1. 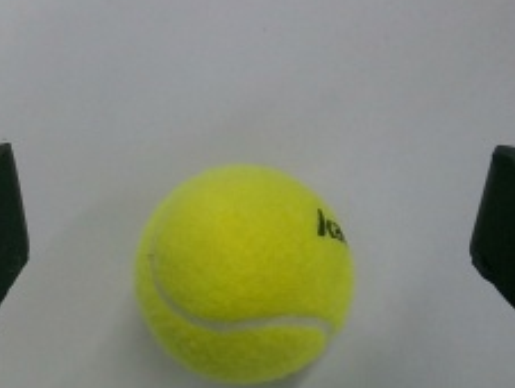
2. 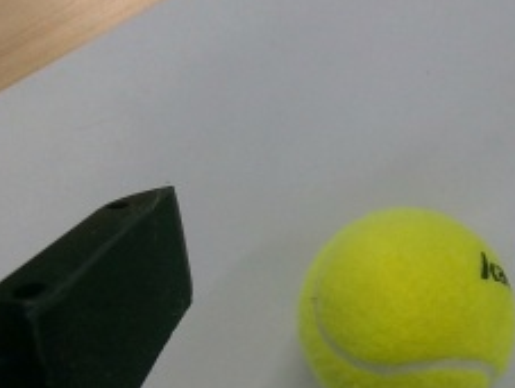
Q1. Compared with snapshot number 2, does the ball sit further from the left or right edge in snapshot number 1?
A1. right

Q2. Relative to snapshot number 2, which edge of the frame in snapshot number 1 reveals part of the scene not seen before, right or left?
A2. right

